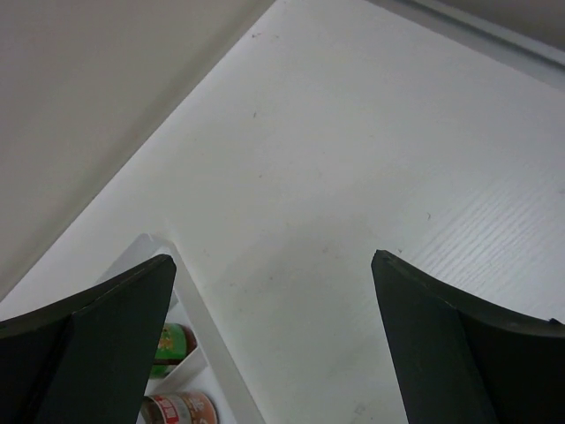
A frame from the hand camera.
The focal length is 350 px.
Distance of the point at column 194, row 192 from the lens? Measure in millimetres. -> 437
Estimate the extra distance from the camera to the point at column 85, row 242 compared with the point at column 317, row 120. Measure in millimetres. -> 140
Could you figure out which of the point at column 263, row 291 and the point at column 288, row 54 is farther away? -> point at column 288, row 54
